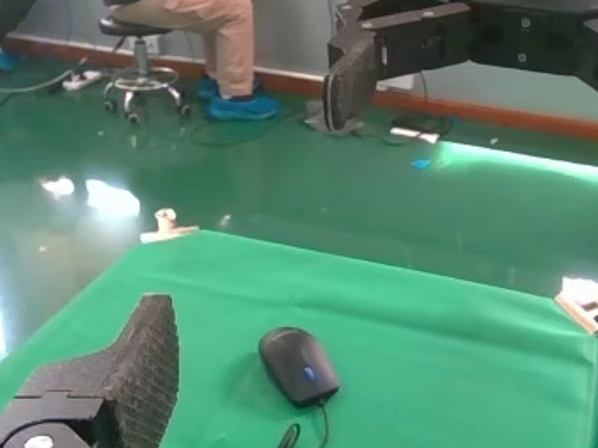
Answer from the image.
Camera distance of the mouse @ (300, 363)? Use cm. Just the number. 70.2
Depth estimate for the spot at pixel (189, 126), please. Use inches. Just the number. 127.1
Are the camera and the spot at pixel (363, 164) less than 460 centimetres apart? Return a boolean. True
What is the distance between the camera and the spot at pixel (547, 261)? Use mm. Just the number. 2234
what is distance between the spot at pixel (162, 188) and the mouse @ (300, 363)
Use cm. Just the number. 208.7
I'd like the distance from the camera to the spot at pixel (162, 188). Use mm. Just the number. 2717
